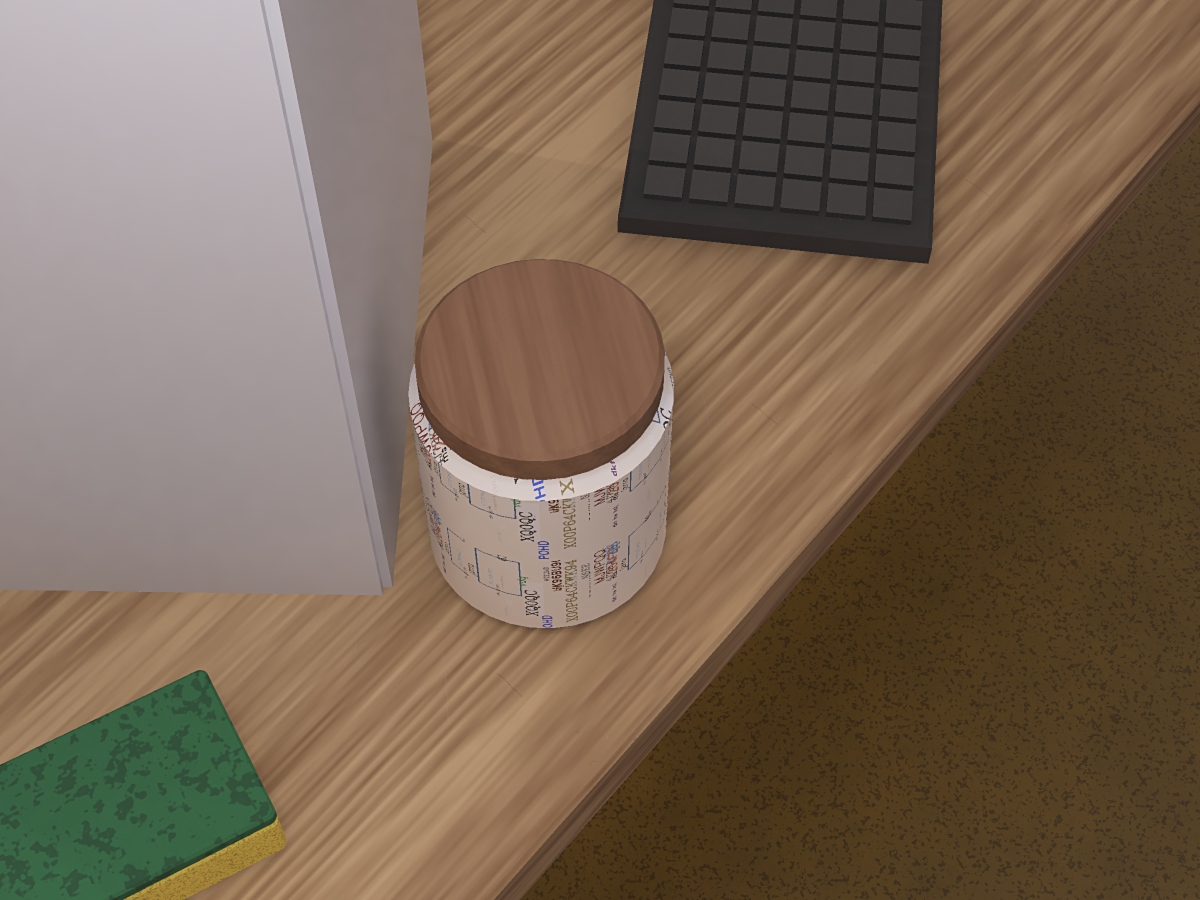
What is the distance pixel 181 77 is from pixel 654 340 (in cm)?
19.7

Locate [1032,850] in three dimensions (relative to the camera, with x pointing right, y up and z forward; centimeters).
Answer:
(30.0, -27.8, 126.9)

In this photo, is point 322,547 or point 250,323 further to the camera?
point 322,547

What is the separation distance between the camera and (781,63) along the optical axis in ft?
2.63

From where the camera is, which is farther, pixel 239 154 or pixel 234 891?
pixel 234 891

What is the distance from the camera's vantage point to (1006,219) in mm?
774

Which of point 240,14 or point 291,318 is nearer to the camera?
point 240,14

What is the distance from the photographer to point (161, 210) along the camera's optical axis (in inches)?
19.50

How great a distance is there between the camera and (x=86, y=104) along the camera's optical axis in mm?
462

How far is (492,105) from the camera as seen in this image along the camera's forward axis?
0.81 m

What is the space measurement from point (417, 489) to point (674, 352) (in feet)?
0.39

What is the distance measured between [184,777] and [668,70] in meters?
0.38

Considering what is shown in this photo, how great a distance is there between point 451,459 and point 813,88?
0.29 m

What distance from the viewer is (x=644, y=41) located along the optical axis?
0.83 metres

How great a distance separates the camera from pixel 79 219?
499mm

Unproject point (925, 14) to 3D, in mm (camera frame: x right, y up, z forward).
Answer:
(146, 196, 822)

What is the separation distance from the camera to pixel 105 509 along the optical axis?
0.63 m
